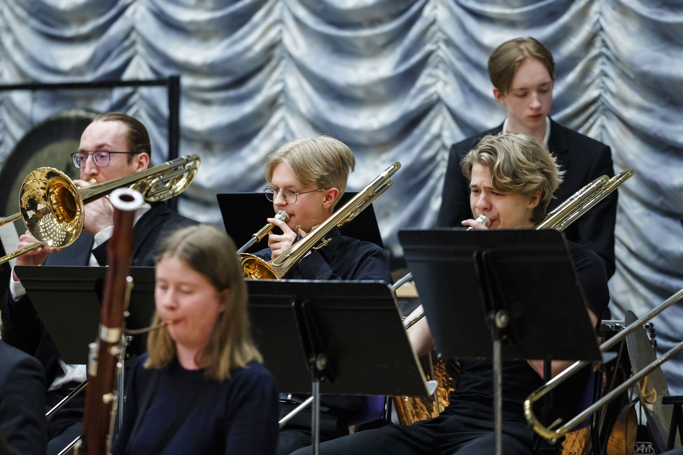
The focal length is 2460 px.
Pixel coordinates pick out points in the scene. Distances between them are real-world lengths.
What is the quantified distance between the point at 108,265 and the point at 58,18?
7584 millimetres

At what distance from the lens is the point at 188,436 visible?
612 centimetres

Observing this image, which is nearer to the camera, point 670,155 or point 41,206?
point 41,206

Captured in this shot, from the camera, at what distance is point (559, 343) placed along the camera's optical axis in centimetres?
679

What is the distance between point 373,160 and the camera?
12635mm

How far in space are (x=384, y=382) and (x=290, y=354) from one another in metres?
0.34

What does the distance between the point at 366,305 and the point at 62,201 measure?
2624 mm

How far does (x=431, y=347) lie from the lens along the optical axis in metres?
8.73

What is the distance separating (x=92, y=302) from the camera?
7.68 metres

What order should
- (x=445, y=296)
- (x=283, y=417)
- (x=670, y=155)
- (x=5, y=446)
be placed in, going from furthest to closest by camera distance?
(x=670, y=155) → (x=283, y=417) → (x=445, y=296) → (x=5, y=446)

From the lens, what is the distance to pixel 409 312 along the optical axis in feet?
36.6

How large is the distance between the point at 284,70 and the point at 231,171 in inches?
24.3

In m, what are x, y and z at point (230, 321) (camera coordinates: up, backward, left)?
(-0.24, -6.25, 0.28)

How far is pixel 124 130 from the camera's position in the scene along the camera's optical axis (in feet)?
32.3

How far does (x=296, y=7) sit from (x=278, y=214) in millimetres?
4289

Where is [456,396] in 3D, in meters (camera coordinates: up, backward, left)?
(-0.58, -8.42, -0.39)

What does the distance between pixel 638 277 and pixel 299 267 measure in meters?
3.23

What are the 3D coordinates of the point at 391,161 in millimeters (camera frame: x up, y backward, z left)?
(336, -12582, -253)

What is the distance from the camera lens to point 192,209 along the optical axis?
13.5 m

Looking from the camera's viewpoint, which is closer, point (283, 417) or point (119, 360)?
point (119, 360)

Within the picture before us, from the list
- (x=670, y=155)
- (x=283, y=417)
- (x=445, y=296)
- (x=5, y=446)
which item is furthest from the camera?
(x=670, y=155)

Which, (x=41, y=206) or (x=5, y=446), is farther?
(x=41, y=206)

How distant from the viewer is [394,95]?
12.7 meters
